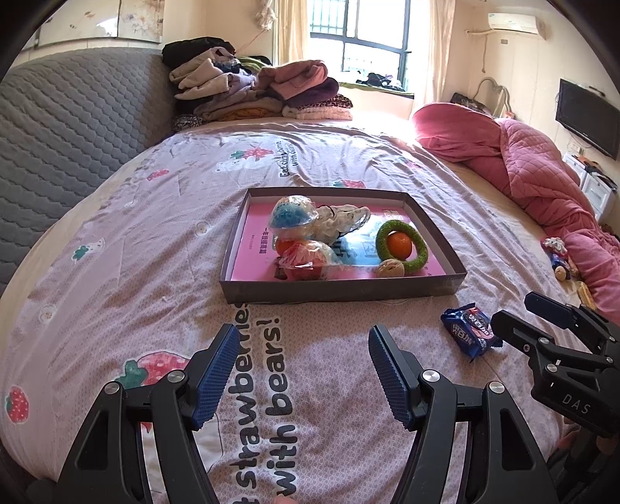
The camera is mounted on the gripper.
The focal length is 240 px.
* **distance from camera to the point at <356, 239>:** 0.352 metres
* **the point at <426, 157> z-depth:** 0.637 metres
* **3D dist the point at <109, 201> to the point at <118, 200>:** 0.040 metres
* **the point at <109, 201> camera range:** 0.425 metres
* **depth to the point at <302, 306>:** 0.261 metres
* **depth excess of the point at <118, 200> over the point at <221, 374>:** 0.334 metres
* **depth reading for the point at <429, 304>:** 0.264 metres
